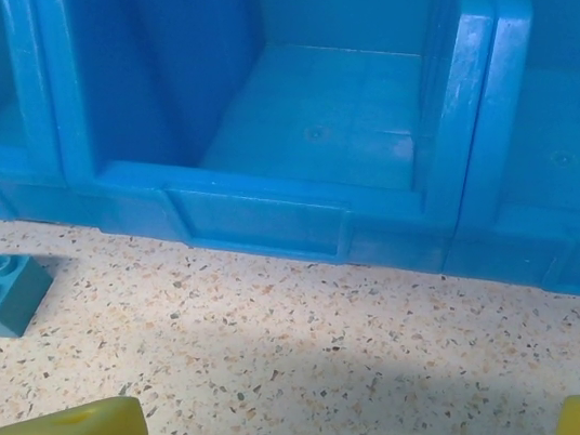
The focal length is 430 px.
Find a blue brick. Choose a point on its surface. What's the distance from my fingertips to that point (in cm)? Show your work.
Where the fingertips would meet: at (349, 418), depth ~ 9.3 cm
Blue brick: at (23, 282), depth ~ 18.4 cm
Forward = object depth - fingertip depth = 18.4 - 9.3 = 9.1 cm
Right of the fingertips ~ -14.2 cm
Down from the fingertips ~ -2.5 cm
Distance = sqrt(forward**2 + right**2 + down**2) = sqrt(9.1**2 + (-14.2)**2 + (-2.5)**2) = 17.0 cm
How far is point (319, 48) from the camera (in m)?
0.330
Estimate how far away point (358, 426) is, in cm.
16.2
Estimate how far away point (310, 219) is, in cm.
16.5
